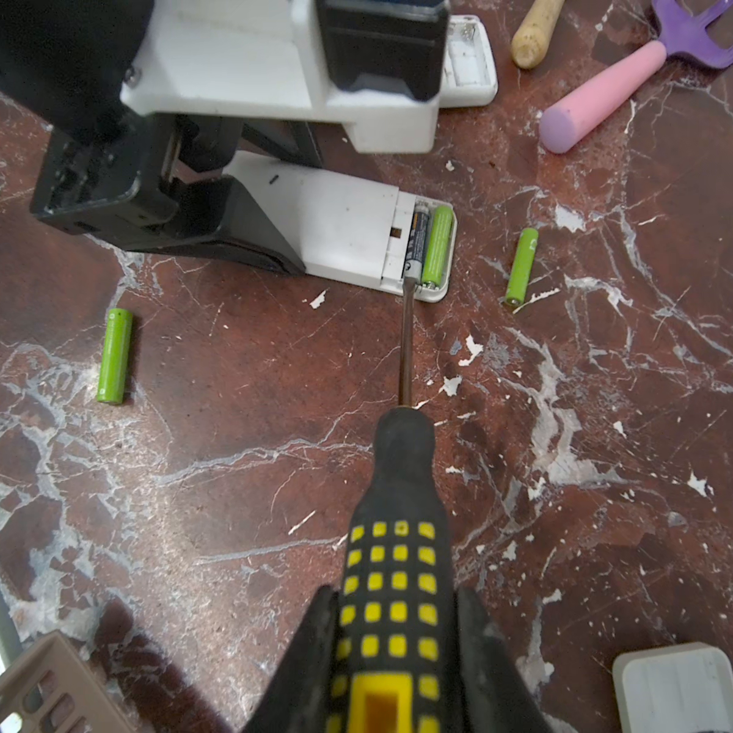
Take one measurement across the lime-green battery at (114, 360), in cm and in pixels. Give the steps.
Actual size ≈ 4.3 cm
Edge pixels: (109, 402), (121, 309)
Size in the image = √((121 - 109)² + (402 - 309)²) = 94 px
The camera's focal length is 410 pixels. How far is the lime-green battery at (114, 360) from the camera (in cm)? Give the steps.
Depth = focal length · actual size / size in the image = 410 · 4.3 / 94 = 18.8 cm
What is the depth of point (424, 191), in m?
0.246
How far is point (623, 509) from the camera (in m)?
0.216
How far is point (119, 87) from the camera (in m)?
0.122
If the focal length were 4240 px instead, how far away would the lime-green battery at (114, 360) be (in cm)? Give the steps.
Depth = focal length · actual size / size in the image = 4240 · 4.3 / 94 = 194.0 cm
